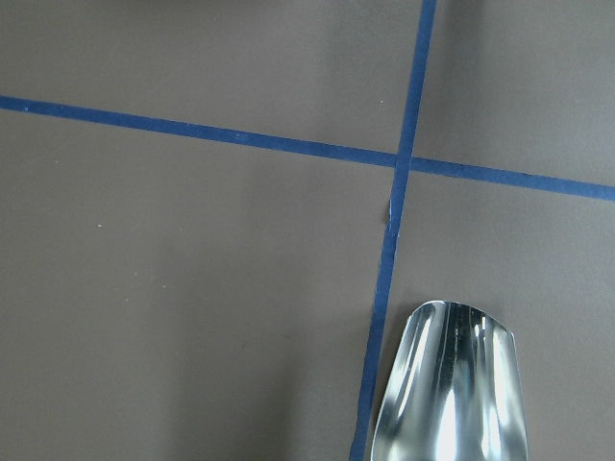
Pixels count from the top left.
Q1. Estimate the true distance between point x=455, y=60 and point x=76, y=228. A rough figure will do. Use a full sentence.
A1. The 3D distance between point x=455, y=60 and point x=76, y=228 comes to 31 cm.

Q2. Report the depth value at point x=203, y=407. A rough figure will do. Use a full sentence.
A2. The camera sees point x=203, y=407 at a depth of 32 cm.

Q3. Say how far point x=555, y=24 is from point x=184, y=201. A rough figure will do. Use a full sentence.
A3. distance from point x=555, y=24 to point x=184, y=201 is roughly 30 cm

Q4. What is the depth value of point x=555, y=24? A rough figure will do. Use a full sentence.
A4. In this image, the depth of point x=555, y=24 is roughly 32 cm.

